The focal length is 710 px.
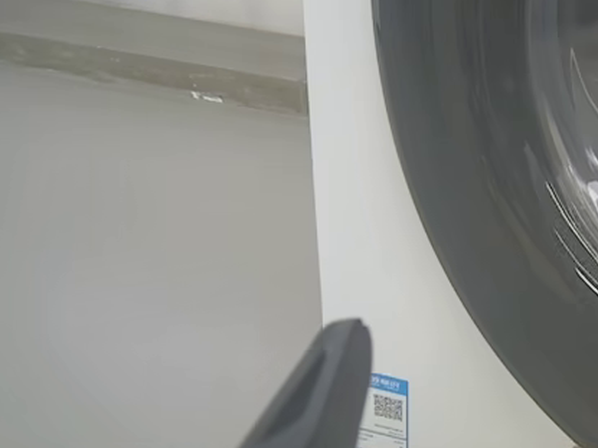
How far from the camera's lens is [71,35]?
1.433m

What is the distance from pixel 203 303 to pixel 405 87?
1.821ft

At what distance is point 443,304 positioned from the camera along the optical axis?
538 mm

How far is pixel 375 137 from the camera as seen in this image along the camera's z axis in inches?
19.47

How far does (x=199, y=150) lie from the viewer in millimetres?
1238

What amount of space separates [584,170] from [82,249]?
2.481 feet

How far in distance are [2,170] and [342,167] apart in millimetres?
837

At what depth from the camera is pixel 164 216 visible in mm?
1089

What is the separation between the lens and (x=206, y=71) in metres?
1.328

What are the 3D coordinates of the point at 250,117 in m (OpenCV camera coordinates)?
(-0.078, -0.191, 1.367)

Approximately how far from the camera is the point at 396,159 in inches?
19.47

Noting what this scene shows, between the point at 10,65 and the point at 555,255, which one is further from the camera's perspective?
the point at 10,65

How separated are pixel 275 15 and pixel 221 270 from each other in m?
0.598

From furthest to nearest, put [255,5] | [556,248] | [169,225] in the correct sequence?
[255,5] > [169,225] > [556,248]

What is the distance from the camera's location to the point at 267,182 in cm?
116.3

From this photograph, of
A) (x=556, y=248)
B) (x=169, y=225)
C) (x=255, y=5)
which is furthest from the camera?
(x=255, y=5)

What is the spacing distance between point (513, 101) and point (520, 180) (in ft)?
0.166

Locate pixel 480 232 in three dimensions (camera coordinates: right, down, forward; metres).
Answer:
(0.117, 0.006, 0.454)

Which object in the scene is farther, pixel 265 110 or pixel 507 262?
pixel 265 110

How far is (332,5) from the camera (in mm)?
461

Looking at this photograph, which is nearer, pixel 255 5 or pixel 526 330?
pixel 526 330

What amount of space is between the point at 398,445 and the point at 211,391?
24.3 cm

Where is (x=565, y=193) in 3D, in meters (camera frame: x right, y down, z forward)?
(0.169, -0.021, 0.431)
